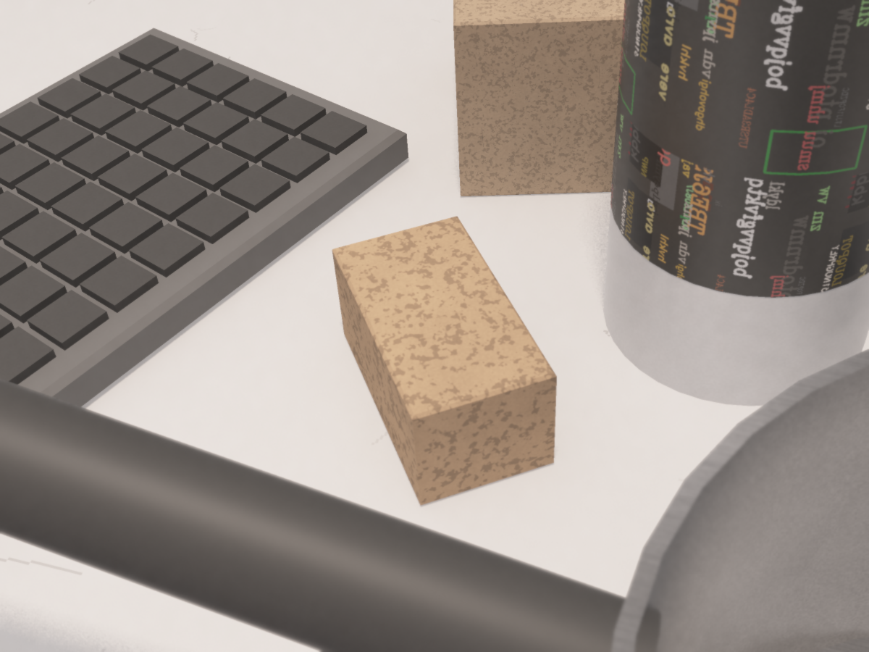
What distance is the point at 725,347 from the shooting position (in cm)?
30.0

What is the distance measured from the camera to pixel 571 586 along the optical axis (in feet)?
0.538

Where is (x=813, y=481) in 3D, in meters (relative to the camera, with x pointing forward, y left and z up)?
(0.207, -0.069, -0.028)

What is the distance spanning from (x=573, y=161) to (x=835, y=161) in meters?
0.127

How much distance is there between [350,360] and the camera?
333 mm

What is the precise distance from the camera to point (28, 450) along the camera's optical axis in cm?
16.7

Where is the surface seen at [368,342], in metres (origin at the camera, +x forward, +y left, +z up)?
(0.300, 0.017, -0.004)

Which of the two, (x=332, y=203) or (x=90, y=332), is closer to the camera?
(x=90, y=332)

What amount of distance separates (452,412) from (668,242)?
70mm

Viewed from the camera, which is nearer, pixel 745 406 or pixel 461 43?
pixel 745 406

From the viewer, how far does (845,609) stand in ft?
0.806

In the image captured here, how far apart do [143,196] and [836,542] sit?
23.8 centimetres

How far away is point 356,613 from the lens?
16.0cm

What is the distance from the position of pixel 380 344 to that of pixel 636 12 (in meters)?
0.100

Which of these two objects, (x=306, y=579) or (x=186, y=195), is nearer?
(x=306, y=579)

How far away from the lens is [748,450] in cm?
18.4

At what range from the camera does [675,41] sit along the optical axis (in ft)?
0.829
